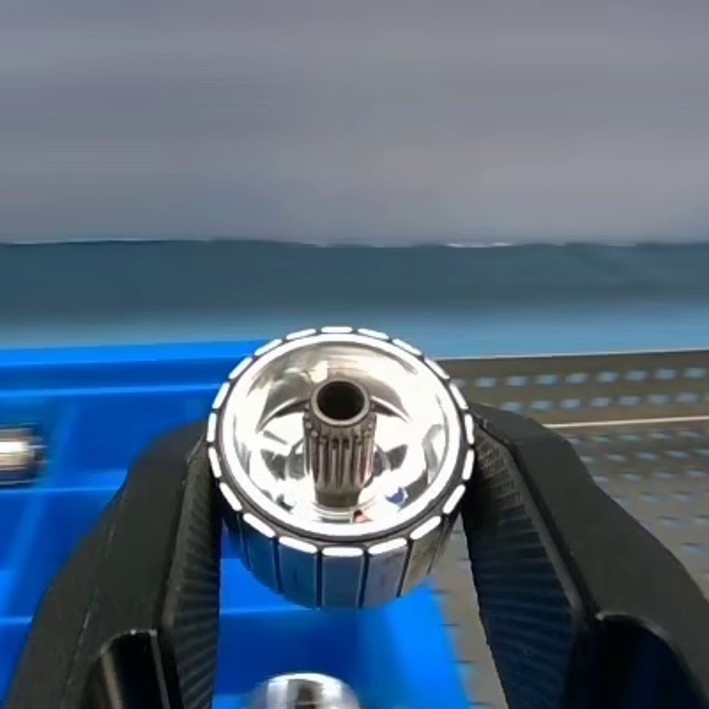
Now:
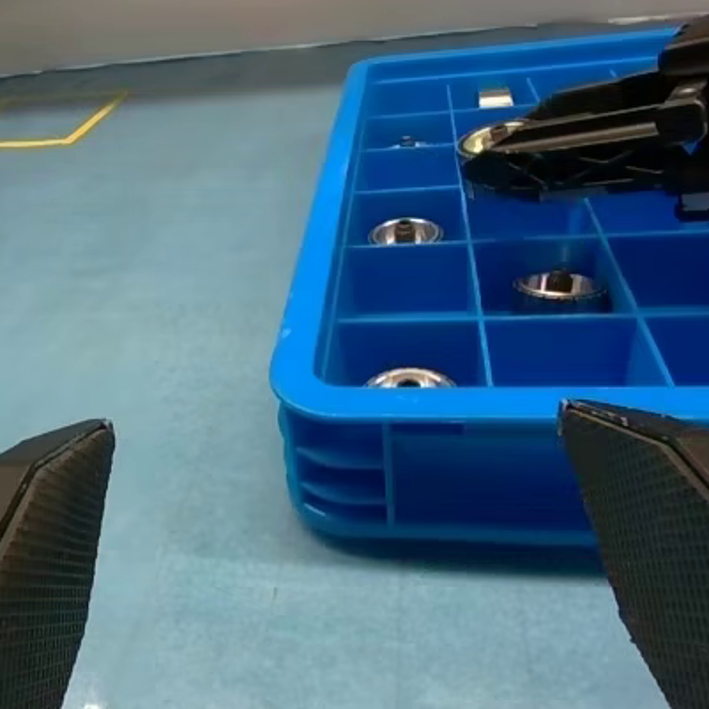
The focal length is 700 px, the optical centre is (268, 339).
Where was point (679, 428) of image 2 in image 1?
on the gripper
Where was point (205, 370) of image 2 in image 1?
out of view
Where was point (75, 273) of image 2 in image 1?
out of view
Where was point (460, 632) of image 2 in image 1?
out of view
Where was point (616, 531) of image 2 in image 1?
on the gripper
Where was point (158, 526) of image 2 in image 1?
out of view
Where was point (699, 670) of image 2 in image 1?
on the gripper
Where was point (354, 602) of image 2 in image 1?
out of view
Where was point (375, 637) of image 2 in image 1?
out of view
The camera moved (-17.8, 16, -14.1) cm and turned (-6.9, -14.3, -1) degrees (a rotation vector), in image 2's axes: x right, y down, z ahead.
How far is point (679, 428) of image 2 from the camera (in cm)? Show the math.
Match in image 1: it moves with the camera, so can't triangulate
Estimated depth ≈ 8.3 cm
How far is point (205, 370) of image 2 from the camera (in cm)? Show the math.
Match in image 1: out of view, so can't triangulate
Estimated depth ≈ 31.1 cm
